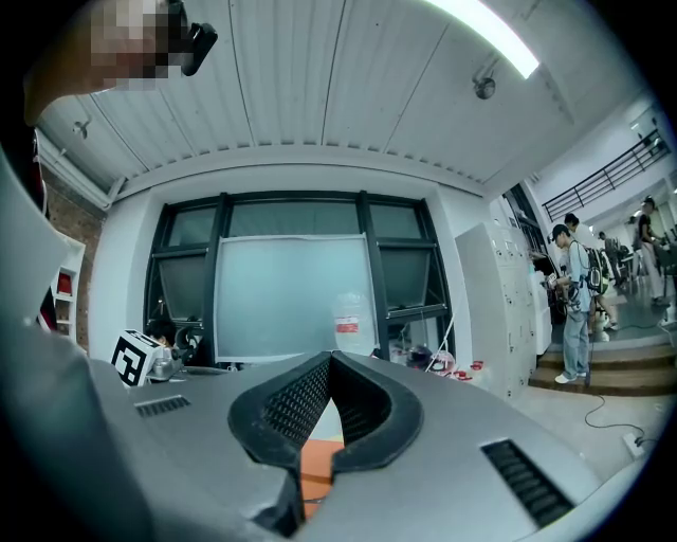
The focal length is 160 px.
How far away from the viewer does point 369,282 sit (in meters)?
1.623

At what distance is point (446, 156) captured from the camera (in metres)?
1.481

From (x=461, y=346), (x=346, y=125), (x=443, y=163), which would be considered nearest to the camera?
(x=346, y=125)

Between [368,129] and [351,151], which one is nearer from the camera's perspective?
[368,129]

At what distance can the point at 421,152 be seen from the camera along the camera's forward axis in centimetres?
148.9

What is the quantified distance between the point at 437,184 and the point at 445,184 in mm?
181

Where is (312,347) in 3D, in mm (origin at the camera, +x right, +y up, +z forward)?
(-224, -703, 1396)

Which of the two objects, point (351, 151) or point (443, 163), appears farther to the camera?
point (443, 163)

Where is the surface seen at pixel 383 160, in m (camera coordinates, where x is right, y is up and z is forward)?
(0.522, 1.250, 1.539)

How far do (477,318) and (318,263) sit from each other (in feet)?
5.578

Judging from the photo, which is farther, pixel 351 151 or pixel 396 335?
pixel 396 335

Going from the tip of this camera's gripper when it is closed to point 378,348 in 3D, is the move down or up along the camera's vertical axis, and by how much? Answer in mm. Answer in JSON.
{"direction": "down", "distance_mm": 683}

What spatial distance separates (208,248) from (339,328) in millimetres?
1460

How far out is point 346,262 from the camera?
1.631m

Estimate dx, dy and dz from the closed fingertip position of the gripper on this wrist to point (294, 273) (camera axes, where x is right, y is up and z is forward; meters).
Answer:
(-0.400, 0.038, 1.406)

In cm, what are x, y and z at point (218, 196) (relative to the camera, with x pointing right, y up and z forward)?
(-138.3, 88.6, 151.7)

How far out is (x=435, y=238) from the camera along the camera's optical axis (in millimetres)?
1797

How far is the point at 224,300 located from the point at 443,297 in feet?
7.666

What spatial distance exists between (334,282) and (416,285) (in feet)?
3.455

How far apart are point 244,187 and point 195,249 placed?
84.1 centimetres

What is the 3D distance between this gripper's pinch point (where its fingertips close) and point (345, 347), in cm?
93.0

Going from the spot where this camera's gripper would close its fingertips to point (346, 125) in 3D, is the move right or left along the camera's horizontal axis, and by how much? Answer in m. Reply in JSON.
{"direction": "right", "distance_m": 0.099}

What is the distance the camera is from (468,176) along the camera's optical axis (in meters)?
1.750

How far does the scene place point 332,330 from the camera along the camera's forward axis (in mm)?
1460

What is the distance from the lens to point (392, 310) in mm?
1663

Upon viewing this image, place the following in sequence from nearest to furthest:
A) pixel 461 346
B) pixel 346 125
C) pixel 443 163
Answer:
pixel 346 125 < pixel 461 346 < pixel 443 163

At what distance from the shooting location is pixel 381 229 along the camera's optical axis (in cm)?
188.9
